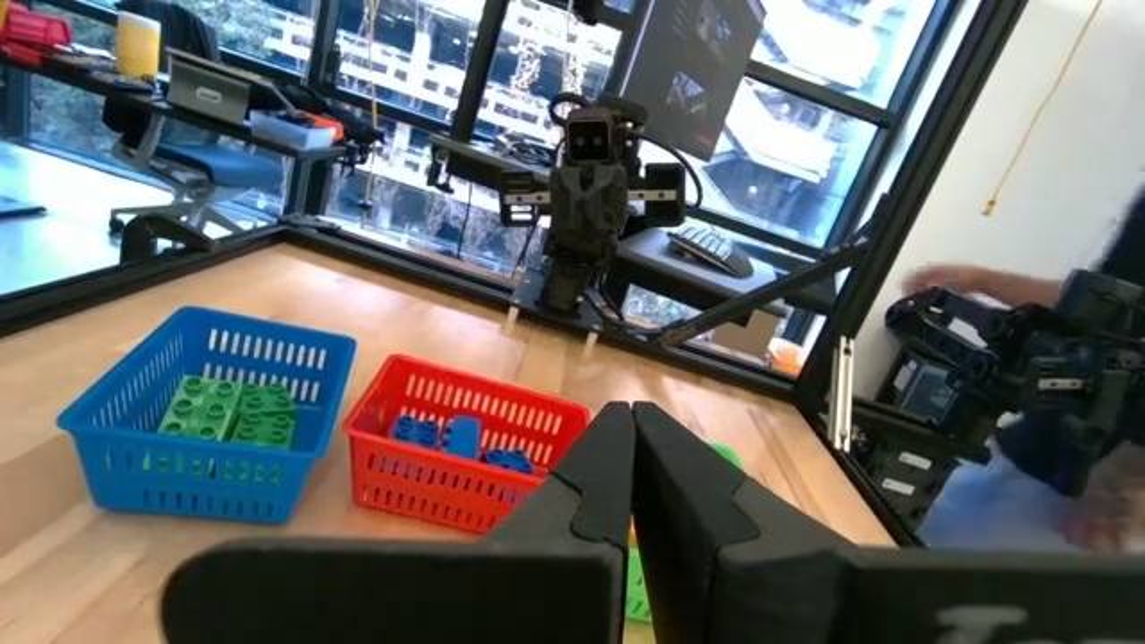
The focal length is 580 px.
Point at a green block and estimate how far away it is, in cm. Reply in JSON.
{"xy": [201, 414], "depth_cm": 33.7}
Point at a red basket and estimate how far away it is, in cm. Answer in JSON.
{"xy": [435, 485], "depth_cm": 34.2}
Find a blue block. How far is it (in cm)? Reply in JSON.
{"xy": [462, 430], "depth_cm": 39.9}
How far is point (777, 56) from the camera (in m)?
3.222
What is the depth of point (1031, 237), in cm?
296.0
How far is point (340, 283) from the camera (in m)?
0.674
